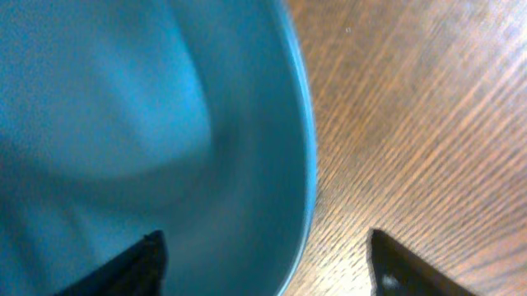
Quick one: depth of the blue bowl near (158, 123)?
1) 6 centimetres
2) 11 centimetres
2
Is the gripper currently to the right of the blue bowl near (158, 123), so that it must move left?
1) Yes
2) No
1
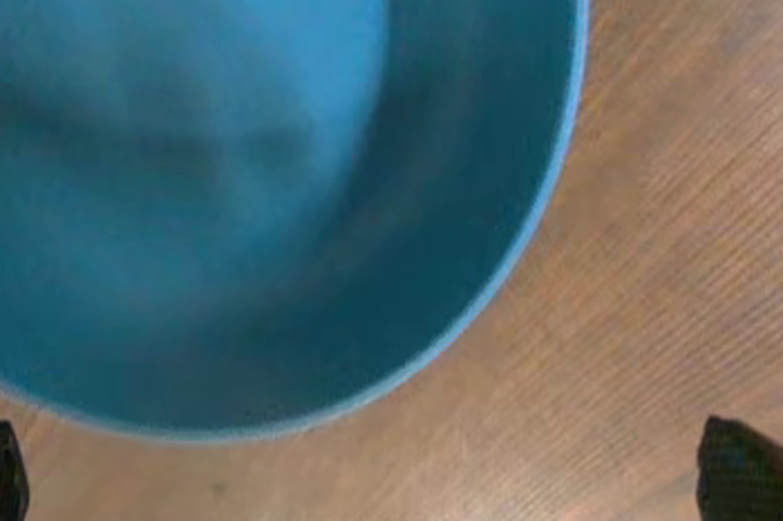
Quick one: depth of the blue bowl near (155, 39)?
1) 8 centimetres
2) 13 centimetres
3) 32 centimetres
4) 20 centimetres
4
Is the gripper currently to the right of the blue bowl near (155, 39), so that it must move left?
1) No
2) Yes
2
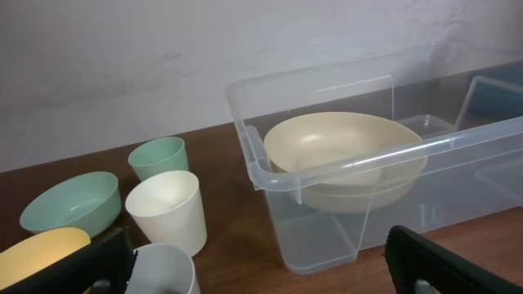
Quick one: depth of the pale green bowl near (80, 204)?
1) 24 centimetres
2) 128 centimetres
3) 73 centimetres
4) 42 centimetres
4
Is the gripper currently to the right of the pale green bowl near (80, 204), so that it must move left?
1) Yes
2) No
1
